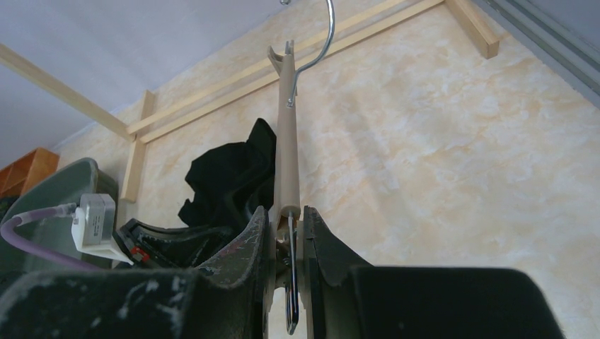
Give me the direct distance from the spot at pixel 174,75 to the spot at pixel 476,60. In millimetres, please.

Approximately 599 mm

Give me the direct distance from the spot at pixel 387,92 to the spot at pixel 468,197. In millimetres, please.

Approximately 178 mm

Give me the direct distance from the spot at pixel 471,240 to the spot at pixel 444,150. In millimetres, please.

Approximately 104 mm

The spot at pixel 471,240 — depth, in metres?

Approximately 0.29 m

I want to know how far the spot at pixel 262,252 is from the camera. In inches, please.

Approximately 4 in

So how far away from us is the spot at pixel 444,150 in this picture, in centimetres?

Approximately 34 cm

